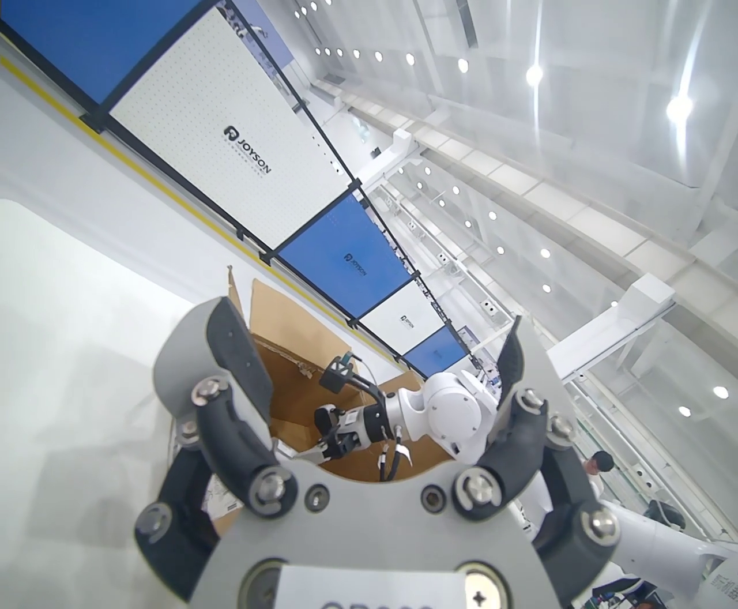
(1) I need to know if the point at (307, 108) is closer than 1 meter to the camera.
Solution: No.
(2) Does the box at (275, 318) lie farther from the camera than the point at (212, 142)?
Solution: No.
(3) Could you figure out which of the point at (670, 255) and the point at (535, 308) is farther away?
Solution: The point at (535, 308).
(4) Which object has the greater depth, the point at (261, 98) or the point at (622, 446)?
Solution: The point at (622, 446).
